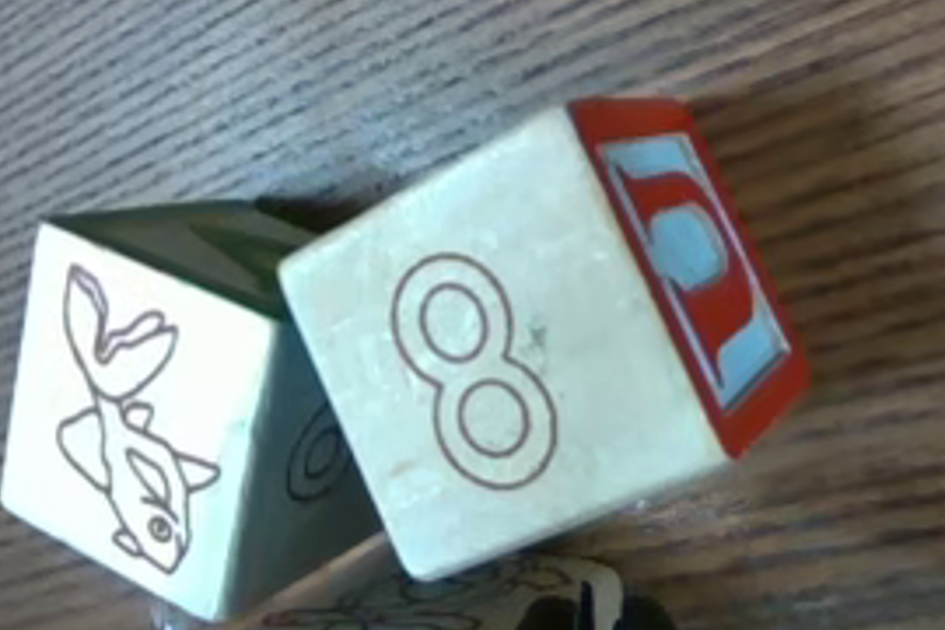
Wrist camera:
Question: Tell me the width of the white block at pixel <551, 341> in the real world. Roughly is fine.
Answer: About 4 cm, judging by the image.

